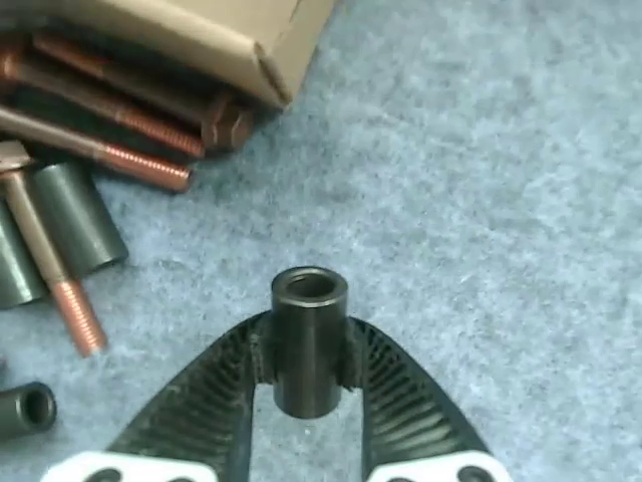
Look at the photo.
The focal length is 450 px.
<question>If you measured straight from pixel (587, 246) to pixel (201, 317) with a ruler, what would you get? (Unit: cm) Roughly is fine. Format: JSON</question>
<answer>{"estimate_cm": 13}</answer>
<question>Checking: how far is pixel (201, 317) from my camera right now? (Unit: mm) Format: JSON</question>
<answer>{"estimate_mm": 158}</answer>
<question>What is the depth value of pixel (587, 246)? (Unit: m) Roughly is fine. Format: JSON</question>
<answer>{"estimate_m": 0.15}</answer>
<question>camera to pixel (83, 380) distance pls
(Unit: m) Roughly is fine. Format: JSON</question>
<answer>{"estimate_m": 0.16}</answer>
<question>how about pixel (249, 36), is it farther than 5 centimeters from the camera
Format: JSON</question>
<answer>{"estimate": true}</answer>
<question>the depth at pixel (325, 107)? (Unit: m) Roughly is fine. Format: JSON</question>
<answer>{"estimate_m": 0.15}</answer>
